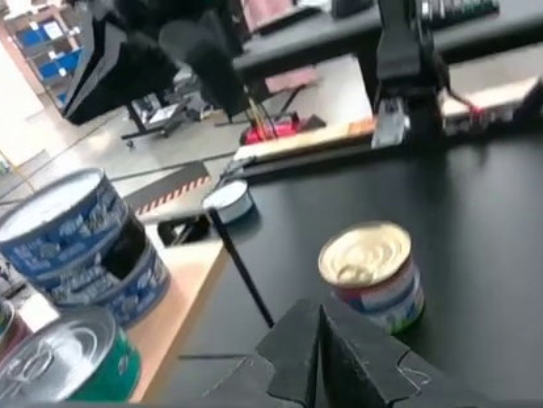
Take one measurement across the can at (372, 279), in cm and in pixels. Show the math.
True span ≈ 7.6 cm
Edges: (334, 290), (416, 268)
Span in the image = √((416 − 334)² + (290 − 268)²) = 85 px
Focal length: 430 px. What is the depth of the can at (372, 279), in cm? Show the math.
Distance from the camera = focal length × true span / span in the image = 430 × 7.6 / 85 = 38.4 cm
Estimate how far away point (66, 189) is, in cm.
29.0
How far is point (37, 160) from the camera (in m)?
5.488
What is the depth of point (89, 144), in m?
5.277
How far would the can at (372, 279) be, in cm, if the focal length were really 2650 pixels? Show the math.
Distance from the camera = focal length × true span / span in the image = 2650 × 7.6 / 85 = 236.9 cm
